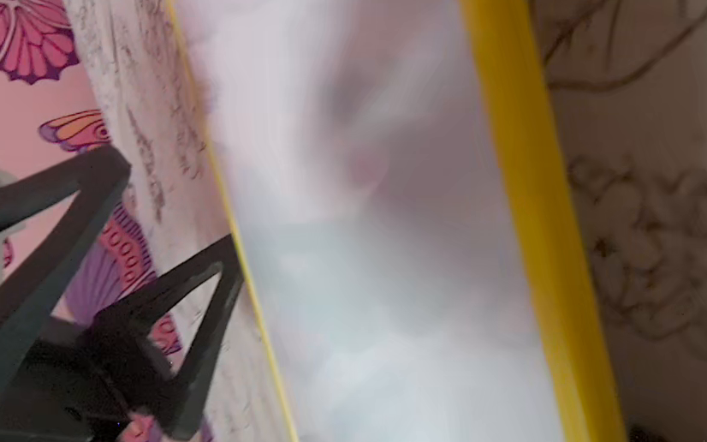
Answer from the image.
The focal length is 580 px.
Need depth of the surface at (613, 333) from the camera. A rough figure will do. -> 0.10 m.
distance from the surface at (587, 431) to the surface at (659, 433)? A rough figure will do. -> 0.02 m.
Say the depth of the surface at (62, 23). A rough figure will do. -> 0.64 m.
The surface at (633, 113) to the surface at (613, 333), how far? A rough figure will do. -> 0.04 m.
